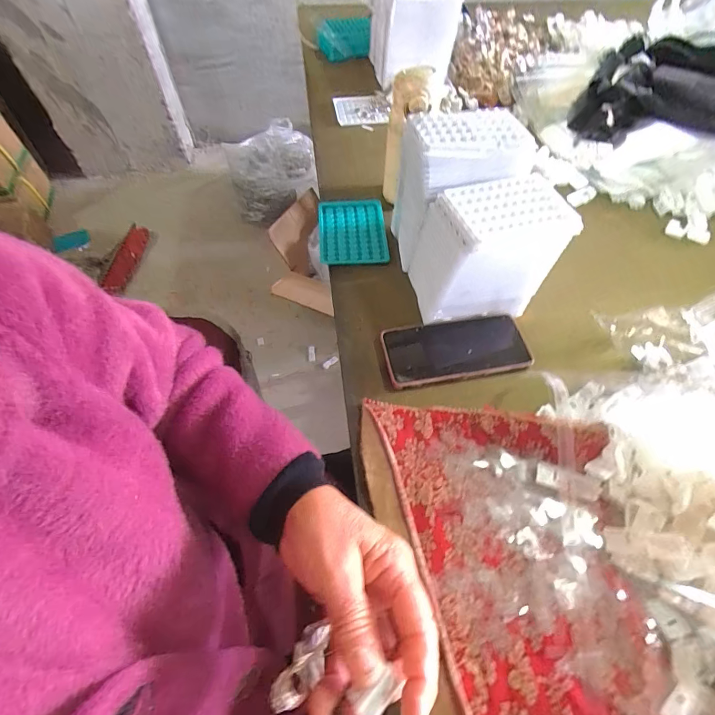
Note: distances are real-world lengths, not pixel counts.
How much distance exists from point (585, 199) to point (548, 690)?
0.64 meters

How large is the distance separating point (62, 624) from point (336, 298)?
0.40 meters

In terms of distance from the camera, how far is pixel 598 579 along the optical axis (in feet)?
1.08

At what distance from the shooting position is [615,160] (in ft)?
2.29

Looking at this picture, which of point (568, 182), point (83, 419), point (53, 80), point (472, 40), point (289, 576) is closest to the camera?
point (83, 419)

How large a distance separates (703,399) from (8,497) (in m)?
0.55

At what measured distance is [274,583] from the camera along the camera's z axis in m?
0.41

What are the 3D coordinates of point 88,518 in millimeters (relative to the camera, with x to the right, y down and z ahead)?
(-141, 85, 207)

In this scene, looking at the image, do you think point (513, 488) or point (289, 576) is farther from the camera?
point (289, 576)

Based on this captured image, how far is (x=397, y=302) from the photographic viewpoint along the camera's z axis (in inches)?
19.17

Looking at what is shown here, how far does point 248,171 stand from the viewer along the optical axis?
153.0cm

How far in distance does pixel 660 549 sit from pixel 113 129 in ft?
7.04

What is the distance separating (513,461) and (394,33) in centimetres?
72.8

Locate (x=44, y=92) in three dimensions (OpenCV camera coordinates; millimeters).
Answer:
(-1197, -1012, 1506)

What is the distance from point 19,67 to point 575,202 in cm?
195.5

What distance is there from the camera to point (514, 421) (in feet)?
1.26

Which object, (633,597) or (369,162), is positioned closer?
(633,597)

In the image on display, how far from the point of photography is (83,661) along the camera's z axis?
20.3cm

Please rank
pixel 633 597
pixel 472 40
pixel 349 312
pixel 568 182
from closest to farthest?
pixel 633 597, pixel 349 312, pixel 568 182, pixel 472 40

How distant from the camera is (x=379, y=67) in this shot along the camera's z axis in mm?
798

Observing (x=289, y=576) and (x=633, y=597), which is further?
(x=289, y=576)

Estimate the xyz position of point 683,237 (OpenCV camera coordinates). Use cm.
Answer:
(48.4, -17.8, 58.4)

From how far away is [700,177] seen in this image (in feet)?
1.96
